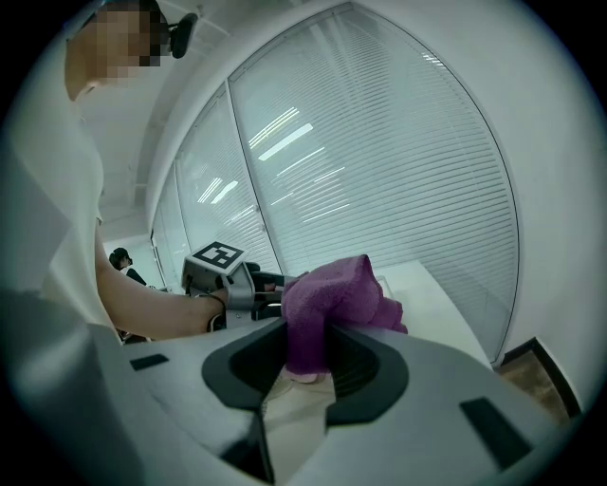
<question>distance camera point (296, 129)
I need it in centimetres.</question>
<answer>~55.9 cm</answer>
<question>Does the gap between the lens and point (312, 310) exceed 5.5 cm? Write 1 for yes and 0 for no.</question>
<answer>1</answer>
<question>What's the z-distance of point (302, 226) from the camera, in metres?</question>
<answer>~0.654 m</answer>
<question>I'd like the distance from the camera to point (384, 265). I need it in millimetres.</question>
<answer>~521 mm</answer>
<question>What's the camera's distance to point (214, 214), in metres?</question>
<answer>~0.944 m</answer>
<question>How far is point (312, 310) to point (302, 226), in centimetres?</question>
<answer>~57.6 cm</answer>
